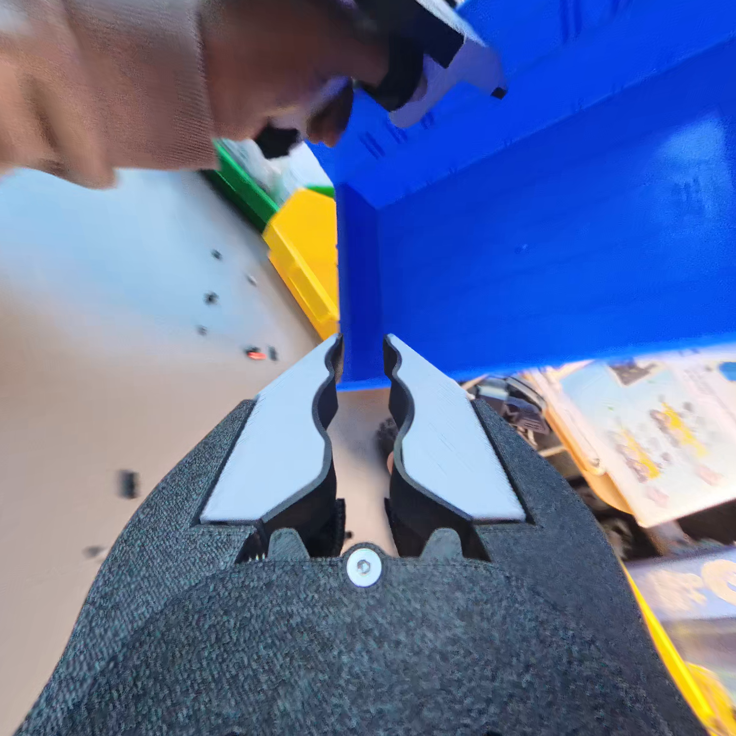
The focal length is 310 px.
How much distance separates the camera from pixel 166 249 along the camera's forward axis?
1.044ft

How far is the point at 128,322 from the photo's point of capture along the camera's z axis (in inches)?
9.95

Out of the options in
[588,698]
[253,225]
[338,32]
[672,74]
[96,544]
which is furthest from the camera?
[253,225]

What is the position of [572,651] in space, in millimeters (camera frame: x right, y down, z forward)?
(28, 39, 43)

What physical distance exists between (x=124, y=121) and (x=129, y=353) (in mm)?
155

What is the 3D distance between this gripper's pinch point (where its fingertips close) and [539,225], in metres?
0.17

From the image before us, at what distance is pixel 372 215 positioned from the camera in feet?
1.01

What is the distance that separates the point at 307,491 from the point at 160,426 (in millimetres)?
214

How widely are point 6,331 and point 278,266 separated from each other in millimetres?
272

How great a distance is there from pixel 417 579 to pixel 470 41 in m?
0.25

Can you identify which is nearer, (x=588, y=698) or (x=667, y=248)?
(x=588, y=698)

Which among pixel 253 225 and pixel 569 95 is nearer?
pixel 569 95

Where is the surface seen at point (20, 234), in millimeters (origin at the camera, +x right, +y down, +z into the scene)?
(-262, -101, 233)

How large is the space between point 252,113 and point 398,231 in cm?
15.4

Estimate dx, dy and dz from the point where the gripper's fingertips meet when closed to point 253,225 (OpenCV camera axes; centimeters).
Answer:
(-16.6, -19.2, 29.5)

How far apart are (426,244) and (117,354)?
0.27 meters

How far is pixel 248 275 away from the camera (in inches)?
15.12

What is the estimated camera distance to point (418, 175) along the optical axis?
27.7cm

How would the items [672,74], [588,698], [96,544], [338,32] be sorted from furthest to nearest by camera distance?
[672,74] > [96,544] > [338,32] > [588,698]

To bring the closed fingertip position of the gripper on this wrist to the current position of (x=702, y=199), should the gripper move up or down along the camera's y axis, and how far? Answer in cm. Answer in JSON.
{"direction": "up", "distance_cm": 8.3}

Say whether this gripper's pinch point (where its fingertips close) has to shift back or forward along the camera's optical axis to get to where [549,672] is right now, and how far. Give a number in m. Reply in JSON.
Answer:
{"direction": "back", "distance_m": 0.112}

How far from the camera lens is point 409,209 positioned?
0.29m

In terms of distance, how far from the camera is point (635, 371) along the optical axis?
0.38 m

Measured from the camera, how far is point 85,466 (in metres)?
0.19

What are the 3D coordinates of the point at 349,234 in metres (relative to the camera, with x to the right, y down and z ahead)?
(-0.016, -0.120, 0.276)

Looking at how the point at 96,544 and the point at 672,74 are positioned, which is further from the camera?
the point at 672,74

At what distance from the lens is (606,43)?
192 mm
